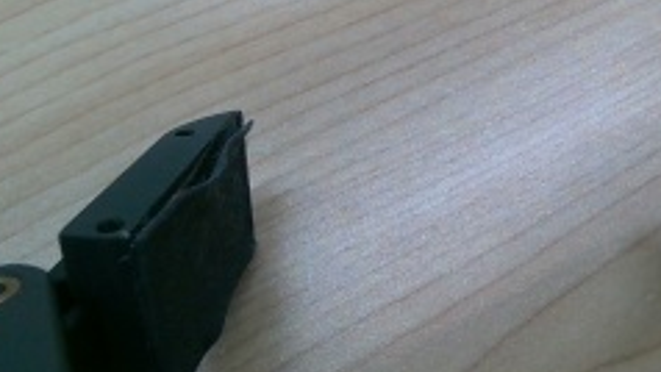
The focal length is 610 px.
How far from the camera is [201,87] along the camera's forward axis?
0.408 feet

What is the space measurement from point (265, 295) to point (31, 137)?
0.183ft

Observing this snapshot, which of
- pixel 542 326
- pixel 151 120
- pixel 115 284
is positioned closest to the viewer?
pixel 115 284

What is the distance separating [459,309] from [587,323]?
22 millimetres

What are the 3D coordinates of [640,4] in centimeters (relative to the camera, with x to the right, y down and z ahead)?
(6.9, -4.1, 12.4)

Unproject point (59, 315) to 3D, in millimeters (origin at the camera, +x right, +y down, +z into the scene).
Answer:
(-26, 12, 63)

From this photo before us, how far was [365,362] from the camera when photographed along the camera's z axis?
101 millimetres

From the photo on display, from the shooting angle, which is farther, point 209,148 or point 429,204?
point 429,204

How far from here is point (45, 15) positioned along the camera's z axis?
135mm

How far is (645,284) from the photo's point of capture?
0.331 ft

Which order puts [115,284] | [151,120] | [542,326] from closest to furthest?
[115,284] → [542,326] → [151,120]

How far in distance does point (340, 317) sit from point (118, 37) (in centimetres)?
7.5

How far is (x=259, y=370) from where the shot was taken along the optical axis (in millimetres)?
102

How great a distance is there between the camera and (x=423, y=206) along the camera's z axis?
0.362 ft

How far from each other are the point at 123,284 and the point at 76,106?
2.79 inches

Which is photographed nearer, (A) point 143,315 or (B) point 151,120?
(A) point 143,315

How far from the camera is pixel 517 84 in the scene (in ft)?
0.390

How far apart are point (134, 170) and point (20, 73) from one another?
6.8 centimetres

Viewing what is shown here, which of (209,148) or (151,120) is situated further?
(151,120)

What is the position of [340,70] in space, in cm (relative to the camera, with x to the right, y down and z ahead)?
(0.2, -2.4, 12.3)

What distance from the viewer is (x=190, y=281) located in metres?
0.075

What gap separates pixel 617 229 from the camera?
4.14 inches
